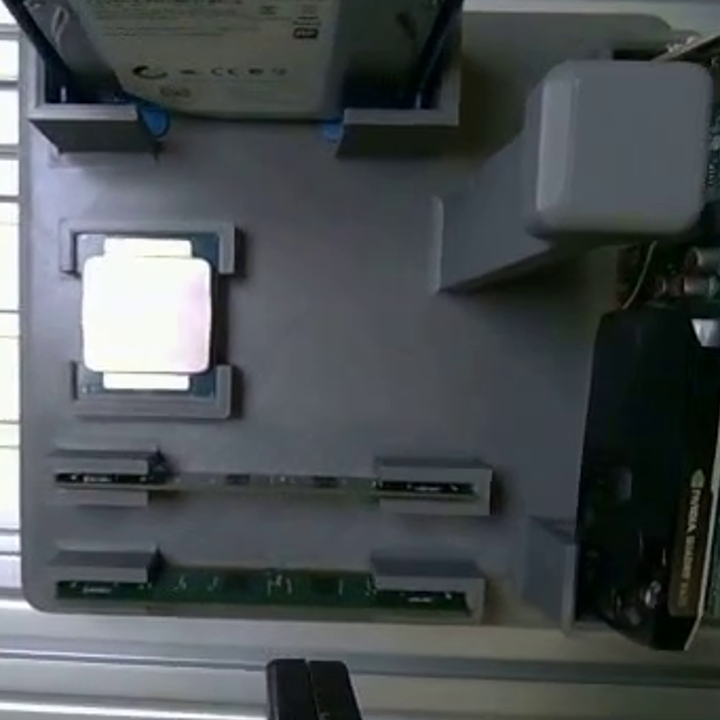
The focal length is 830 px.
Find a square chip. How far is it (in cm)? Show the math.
Pixel: (148, 315)
Endpoints: (83, 313), (212, 313)
Size in the image = 212 - 83 = 129 px
Actual size ≈ 4.3 cm
Depth = focal length · actual size / size in the image = 830 · 4.3 / 129 = 27.7 cm
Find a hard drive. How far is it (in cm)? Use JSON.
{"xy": [182, 15], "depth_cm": 19.8}
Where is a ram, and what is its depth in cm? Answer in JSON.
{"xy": [269, 583], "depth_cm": 28.6}
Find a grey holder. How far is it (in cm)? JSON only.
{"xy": [349, 362], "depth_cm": 28.6}
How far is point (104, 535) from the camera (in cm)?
29.7
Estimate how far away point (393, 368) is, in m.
0.286
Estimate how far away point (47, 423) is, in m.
0.294
